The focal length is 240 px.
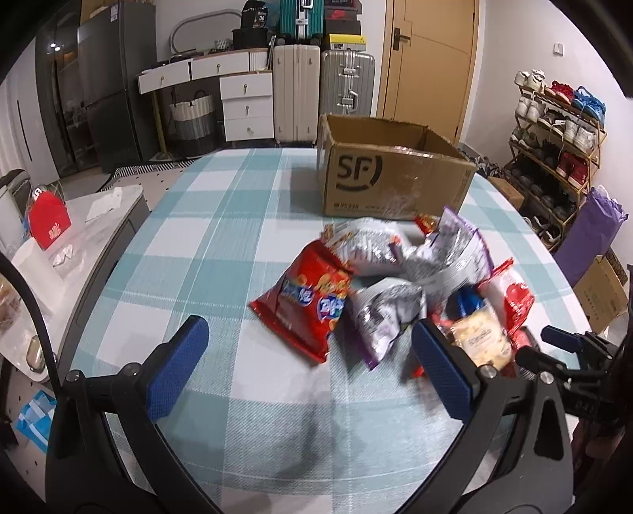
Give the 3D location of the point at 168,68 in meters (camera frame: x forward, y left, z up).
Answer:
(1.049, 0.917, 1.164)

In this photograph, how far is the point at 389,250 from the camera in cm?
21.9

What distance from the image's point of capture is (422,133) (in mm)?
366

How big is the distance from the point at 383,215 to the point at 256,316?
0.678 ft

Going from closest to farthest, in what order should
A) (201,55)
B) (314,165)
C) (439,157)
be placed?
(439,157), (314,165), (201,55)

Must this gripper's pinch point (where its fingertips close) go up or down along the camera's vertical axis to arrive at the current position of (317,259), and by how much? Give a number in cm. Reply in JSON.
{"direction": "up", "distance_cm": 2.8}

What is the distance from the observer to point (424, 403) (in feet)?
0.492

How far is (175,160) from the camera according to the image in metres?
1.522

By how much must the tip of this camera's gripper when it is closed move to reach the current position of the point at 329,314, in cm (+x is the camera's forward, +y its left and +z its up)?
(4.2, -1.4, -1.3)

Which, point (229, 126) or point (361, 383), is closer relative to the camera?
point (361, 383)

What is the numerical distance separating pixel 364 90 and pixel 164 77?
132.5cm

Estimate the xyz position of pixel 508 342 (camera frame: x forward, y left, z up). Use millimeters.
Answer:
(150, -176, -84)

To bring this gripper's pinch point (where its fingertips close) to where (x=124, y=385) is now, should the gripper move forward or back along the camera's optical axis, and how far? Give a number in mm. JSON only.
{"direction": "back", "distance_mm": 80}

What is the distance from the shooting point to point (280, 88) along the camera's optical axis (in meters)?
1.305

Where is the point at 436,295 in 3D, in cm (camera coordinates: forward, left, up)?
(18.3, -10.6, -4.0)

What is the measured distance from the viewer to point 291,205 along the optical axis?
1.105ft

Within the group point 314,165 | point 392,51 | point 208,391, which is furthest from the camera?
point 392,51

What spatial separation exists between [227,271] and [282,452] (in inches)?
7.11

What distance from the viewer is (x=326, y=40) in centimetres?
118.2

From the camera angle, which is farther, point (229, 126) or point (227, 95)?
point (229, 126)

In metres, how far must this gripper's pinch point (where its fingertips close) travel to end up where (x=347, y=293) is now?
0.072

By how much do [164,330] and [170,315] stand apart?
0.017 meters

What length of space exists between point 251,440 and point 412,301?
158 mm

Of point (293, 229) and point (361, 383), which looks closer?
point (361, 383)

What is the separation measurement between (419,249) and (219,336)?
18.8 cm

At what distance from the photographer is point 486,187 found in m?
0.442

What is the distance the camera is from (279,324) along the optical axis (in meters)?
0.193
